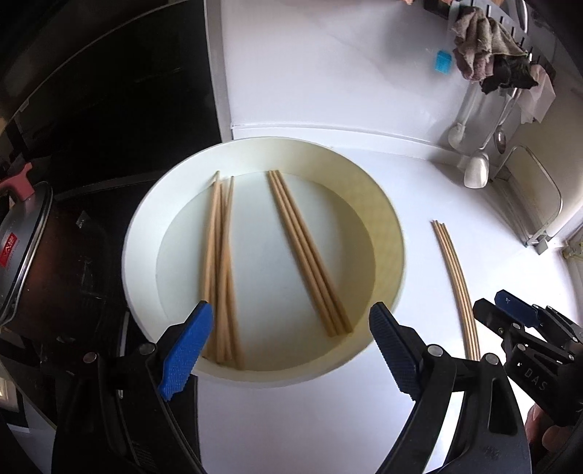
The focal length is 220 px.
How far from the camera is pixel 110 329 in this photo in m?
0.201

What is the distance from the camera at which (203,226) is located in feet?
0.873

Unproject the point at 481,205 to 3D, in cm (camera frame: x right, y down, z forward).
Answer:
(43.1, -8.7, 36.7)

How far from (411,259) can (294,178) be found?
204 millimetres

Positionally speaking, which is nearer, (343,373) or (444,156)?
(343,373)

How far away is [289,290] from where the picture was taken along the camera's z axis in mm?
229

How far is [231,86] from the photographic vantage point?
307 millimetres

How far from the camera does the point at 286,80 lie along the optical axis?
12.10 inches

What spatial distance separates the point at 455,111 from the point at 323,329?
501 mm

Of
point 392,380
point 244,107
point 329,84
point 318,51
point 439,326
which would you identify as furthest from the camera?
point 244,107

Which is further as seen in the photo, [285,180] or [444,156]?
[444,156]

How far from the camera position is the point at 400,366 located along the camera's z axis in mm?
73

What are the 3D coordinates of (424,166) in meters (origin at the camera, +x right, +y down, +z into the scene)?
(0.294, -0.171, 0.412)

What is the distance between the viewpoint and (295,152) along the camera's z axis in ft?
0.960

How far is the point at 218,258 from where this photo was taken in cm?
23.7

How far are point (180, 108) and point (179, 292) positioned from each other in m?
0.256

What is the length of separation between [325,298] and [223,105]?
1.063ft
